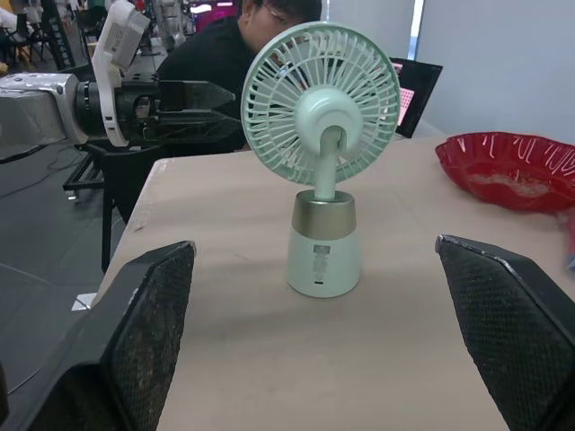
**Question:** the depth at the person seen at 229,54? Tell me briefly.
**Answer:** Depth: 92.0cm.

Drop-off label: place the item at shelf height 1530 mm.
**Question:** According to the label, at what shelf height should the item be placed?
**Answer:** The item should be placed at a shelf height of 1530 mm.

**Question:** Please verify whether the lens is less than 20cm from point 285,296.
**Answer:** no

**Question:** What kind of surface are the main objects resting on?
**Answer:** They are resting on a smooth, pale beige tabletop.

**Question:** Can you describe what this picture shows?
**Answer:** A pale green fan stands on a light table between two dark gripper fingers, with a red dish to the right and a robot arm and a person in dark clothing behind.

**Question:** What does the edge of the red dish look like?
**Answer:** The red dish has a wavy, scalloped edge.

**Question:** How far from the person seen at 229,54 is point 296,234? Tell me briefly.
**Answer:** Approximately 74.9cm.

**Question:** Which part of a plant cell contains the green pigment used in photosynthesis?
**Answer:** The chloroplast

